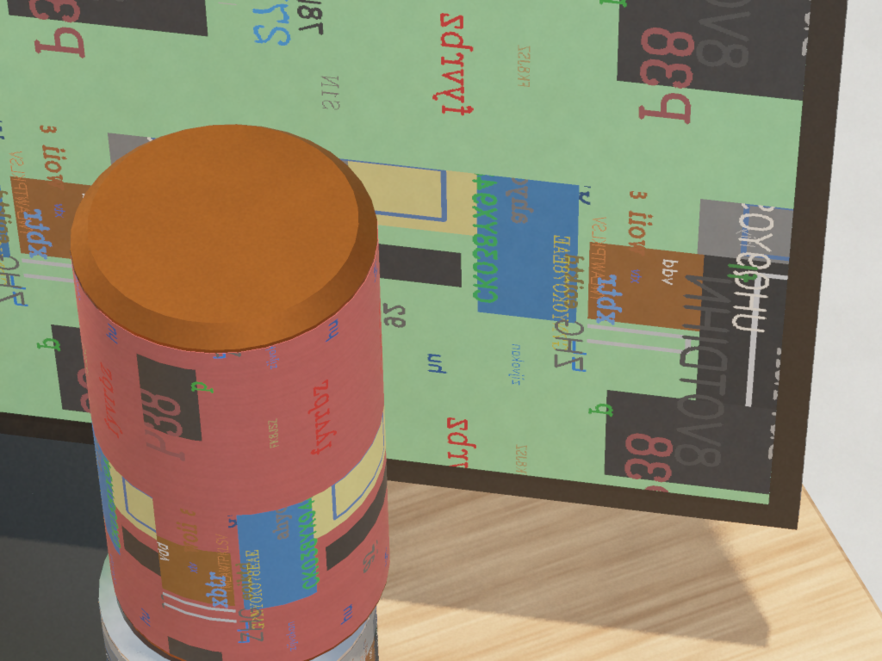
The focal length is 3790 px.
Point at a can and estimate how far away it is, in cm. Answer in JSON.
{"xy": [236, 392], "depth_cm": 80.1}
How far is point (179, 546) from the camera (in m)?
0.844
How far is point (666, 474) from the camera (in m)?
1.099
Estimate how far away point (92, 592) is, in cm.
117.6
